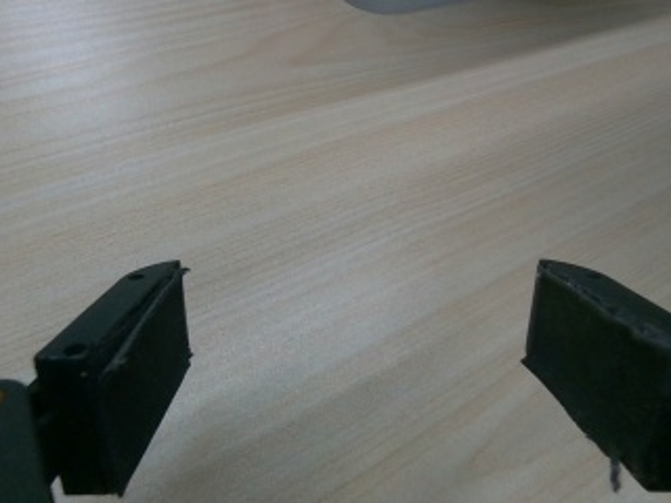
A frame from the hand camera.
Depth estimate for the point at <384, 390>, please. 13.4 cm.
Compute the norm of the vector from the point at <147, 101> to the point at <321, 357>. Just about 12.6 cm.
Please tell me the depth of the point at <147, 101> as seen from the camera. The point at <147, 101> sits about 18.3 cm away.
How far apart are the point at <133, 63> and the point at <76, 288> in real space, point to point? Somewhere around 11.0 cm.
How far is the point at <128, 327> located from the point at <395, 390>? That's roughly 8.7 cm.
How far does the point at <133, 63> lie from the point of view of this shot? Close to 19.4 cm.
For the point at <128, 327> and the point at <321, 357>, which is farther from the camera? The more distant is the point at <321, 357>.
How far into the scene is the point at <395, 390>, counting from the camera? 13.5 cm from the camera.
